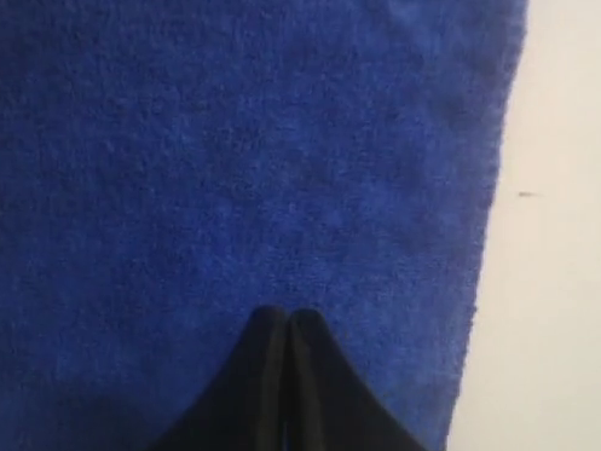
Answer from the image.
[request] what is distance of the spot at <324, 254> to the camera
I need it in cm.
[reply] about 16.2 cm
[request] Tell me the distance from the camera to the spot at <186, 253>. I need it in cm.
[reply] about 14.8 cm
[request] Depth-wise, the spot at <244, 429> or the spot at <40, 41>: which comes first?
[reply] the spot at <244, 429>
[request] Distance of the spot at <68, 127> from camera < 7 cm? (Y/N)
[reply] N
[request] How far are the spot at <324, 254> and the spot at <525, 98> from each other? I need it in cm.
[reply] about 7.2 cm
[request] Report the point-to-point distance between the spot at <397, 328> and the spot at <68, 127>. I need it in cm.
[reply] about 10.4 cm
